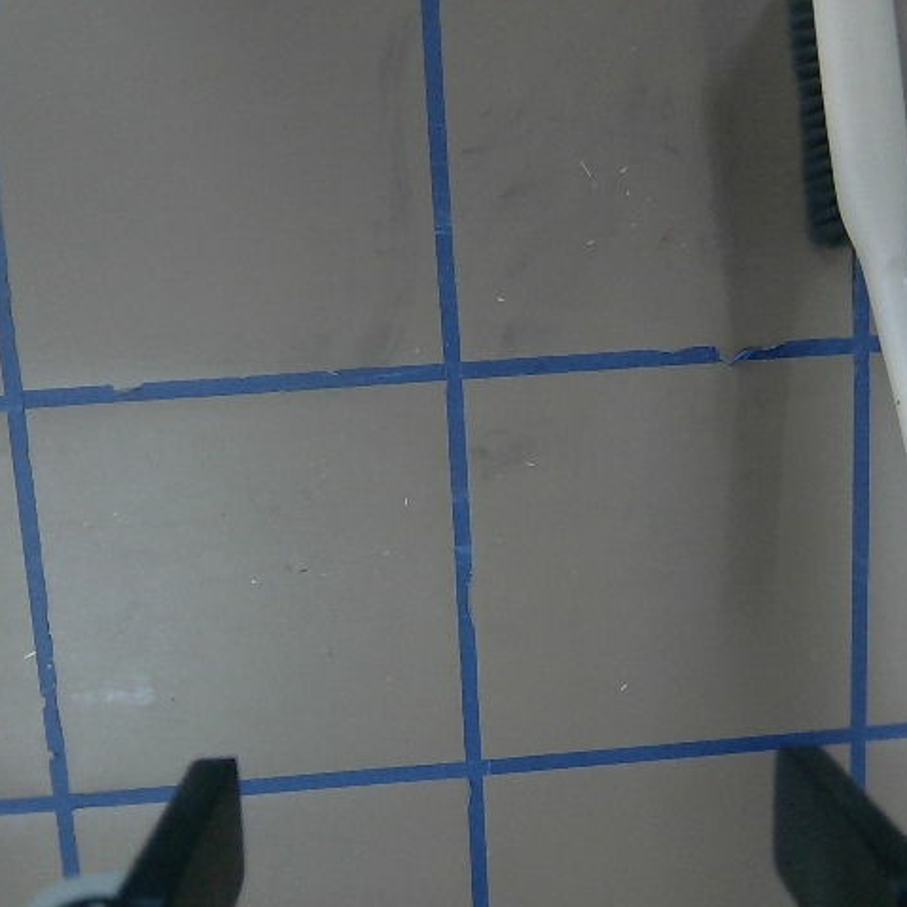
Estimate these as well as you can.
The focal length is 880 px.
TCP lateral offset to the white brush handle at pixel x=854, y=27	Right: 19.2 cm
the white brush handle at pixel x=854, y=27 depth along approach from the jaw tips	29.9 cm
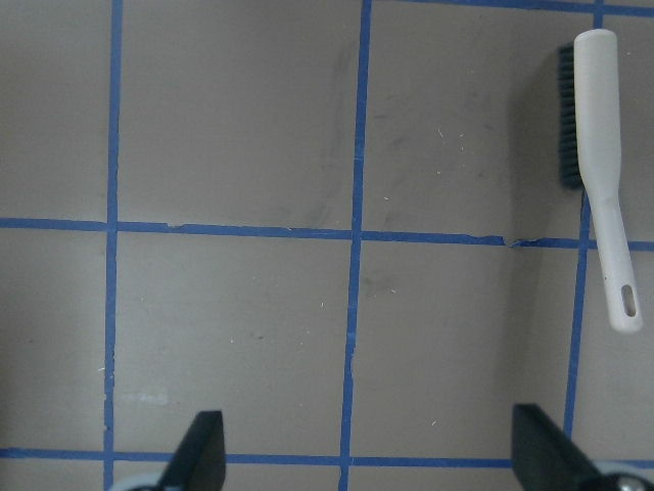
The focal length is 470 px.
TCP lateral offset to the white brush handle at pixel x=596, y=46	Right: 22.5 cm
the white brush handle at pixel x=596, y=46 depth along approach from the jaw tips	28.8 cm
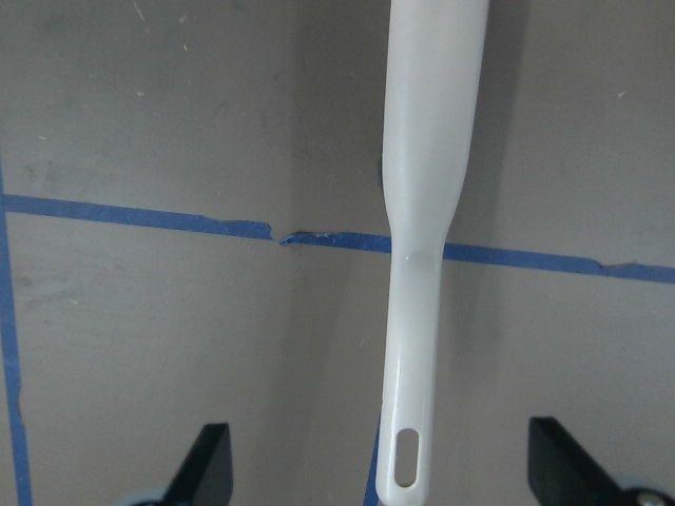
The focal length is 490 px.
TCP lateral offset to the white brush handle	Right: 2.7 cm
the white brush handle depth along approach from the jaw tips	5.1 cm
